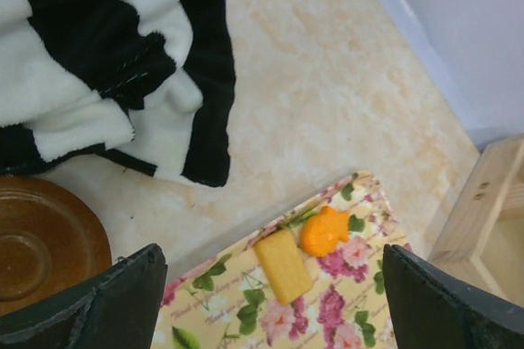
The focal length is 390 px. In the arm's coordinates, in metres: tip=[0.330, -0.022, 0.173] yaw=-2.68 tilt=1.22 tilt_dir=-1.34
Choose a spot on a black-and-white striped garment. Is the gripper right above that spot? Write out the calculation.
Black-and-white striped garment: at (40, 74)
Spot straight below the gripper: (151, 282)
Error right in the picture ≈ -0.087 m
Error up in the picture ≈ 0.106 m
Picture right, in the arm's axes = (cos(yaw), sin(yaw)) = (cos(-2.68), sin(-2.68)) = (-0.895, -0.445)
Picture up, in the arm's axes = (-sin(yaw), cos(yaw)) = (0.445, -0.895)
Move = error right × picture right + error up × picture up = -0.087 × (-0.895, -0.445) + 0.106 × (0.445, -0.895) = (0.125, -0.056) m
New position = tip + move = (0.330, -0.022) + (0.125, -0.056) = (0.455, -0.078) m
Distance to move = √(0.125² + (-0.056)²) = 0.137 m
Lined up (within 0.02 m)? 0.137 ≥ 0.02, so no
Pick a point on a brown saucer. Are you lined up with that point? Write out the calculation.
Brown saucer: at (2, 241)
Spot straight below the gripper: (151, 282)
Error right in the picture ≈ -0.090 m
Error up in the picture ≈ 0.018 m
Picture right, in the arm's axes = (cos(yaw), sin(yaw)) = (cos(-2.68), sin(-2.68)) = (-0.895, -0.445)
Picture up, in the arm's axes = (-sin(yaw), cos(yaw)) = (0.445, -0.895)
Move = error right × picture right + error up × picture up = -0.090 × (-0.895, -0.445) + 0.018 × (0.445, -0.895) = (0.089, 0.024) m
New position = tip + move = (0.330, -0.022) + (0.089, 0.024) = (0.419, 0.002) m
Distance to move = √(0.089² + 0.024²) = 0.092 m
Lined up (within 0.02 m)? 0.092 ≥ 0.02, so no
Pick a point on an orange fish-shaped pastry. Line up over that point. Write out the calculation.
Orange fish-shaped pastry: at (327, 230)
Spot straight below the gripper: (151, 282)
Error right in the picture ≈ 0.140 m
Error up in the picture ≈ 0.051 m
Picture right, in the arm's axes = (cos(yaw), sin(yaw)) = (cos(-2.68), sin(-2.68)) = (-0.895, -0.445)
Picture up, in the arm's axes = (-sin(yaw), cos(yaw)) = (0.445, -0.895)
Move = error right × picture right + error up × picture up = 0.140 × (-0.895, -0.445) + 0.051 × (0.445, -0.895) = (-0.103, -0.108) m
New position = tip + move = (0.330, -0.022) + (-0.103, -0.108) = (0.227, -0.130) m
Distance to move = √((-0.103)² + (-0.108)²) = 0.149 m
Already lined up (within 0.02 m)? 0.149 ≥ 0.02, so no
